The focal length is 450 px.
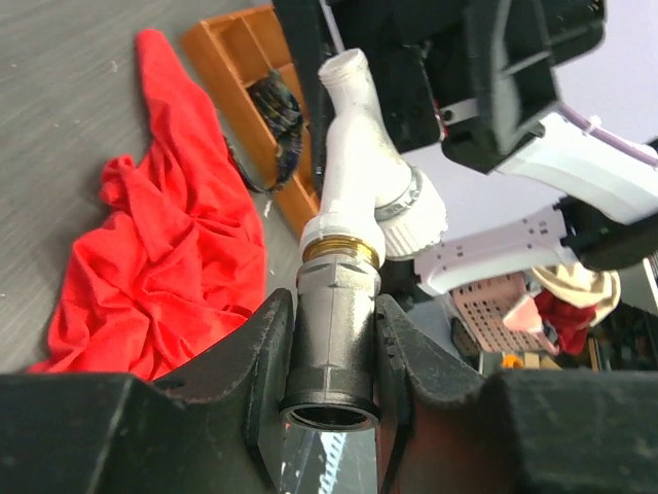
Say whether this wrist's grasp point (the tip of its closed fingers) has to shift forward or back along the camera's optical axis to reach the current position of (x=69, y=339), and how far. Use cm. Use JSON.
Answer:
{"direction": "forward", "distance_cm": 20.5}

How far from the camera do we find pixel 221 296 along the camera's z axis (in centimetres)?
47.2

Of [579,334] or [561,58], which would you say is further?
[579,334]

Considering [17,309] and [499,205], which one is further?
[499,205]

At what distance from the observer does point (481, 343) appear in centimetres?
108.8

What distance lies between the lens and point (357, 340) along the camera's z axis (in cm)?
11.5

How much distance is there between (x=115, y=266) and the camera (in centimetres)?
38.0

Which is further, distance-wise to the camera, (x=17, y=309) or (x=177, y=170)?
(x=177, y=170)

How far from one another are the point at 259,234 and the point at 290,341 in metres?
0.409

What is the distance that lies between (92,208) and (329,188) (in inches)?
13.75

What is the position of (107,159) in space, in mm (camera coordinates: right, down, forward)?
(-220, -88, 443)

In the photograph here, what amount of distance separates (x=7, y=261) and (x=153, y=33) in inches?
12.19

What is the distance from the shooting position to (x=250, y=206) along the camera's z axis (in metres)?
0.555

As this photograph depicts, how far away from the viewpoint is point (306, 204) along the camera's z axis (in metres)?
0.624

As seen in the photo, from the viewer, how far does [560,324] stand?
0.998 metres

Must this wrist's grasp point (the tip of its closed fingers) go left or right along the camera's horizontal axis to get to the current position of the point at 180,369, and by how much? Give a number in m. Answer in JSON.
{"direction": "left", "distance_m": 0.027}

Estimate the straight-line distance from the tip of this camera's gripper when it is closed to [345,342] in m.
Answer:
0.037

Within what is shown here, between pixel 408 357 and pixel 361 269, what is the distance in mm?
43

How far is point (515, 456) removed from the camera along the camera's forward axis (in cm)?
3.4

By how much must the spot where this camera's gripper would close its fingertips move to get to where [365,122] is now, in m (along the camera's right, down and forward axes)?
(0.014, -0.064, 0.013)

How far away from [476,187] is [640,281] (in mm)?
510

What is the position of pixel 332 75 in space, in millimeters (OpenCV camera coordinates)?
(1, -66, 171)

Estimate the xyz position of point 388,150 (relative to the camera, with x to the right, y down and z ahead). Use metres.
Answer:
(0.022, -0.036, 0.167)

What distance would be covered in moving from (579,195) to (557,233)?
0.100m

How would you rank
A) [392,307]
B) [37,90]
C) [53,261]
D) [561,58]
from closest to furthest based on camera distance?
[392,307]
[561,58]
[53,261]
[37,90]

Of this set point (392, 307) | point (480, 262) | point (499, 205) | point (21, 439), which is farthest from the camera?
point (499, 205)

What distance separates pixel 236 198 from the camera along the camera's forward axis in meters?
0.528
